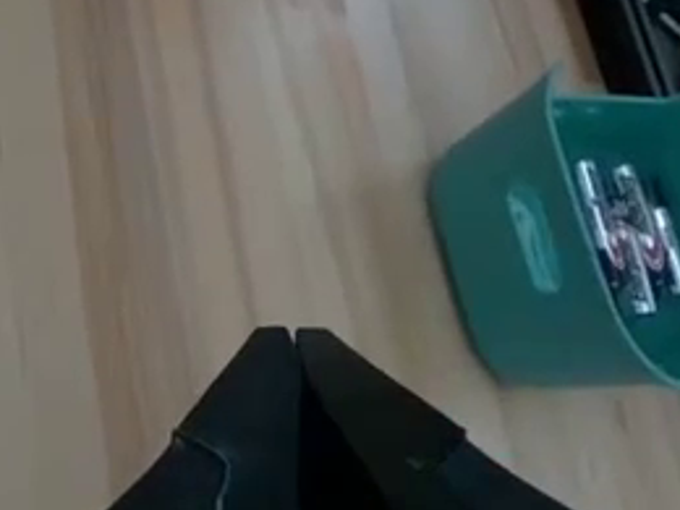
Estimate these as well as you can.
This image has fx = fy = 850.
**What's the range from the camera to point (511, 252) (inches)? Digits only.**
10.6

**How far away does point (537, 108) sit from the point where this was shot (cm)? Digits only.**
26.3

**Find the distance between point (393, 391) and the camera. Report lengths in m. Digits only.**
0.086

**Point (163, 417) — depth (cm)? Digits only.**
21.2

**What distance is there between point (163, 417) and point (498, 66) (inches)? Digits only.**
8.4

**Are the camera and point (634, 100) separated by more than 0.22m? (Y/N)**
Y.

